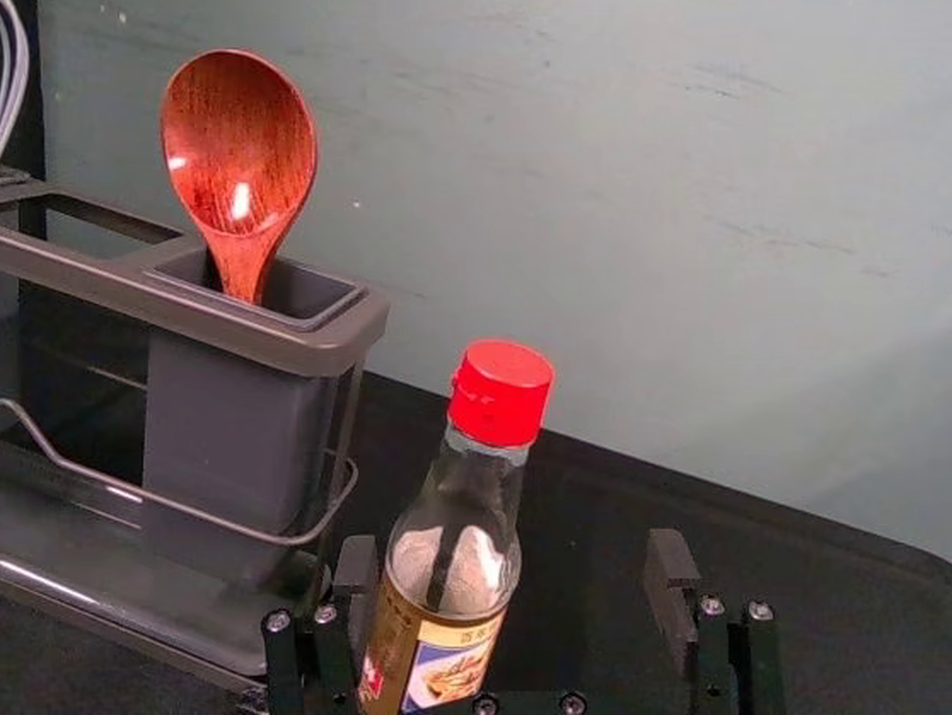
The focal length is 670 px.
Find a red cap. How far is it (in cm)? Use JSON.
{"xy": [504, 381], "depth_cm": 19.8}
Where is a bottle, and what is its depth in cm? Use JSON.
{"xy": [454, 548], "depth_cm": 21.8}
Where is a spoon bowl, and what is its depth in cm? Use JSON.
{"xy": [238, 130], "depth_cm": 24.8}
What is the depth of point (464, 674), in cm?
23.6
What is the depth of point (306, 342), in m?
0.204
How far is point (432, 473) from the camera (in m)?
0.224
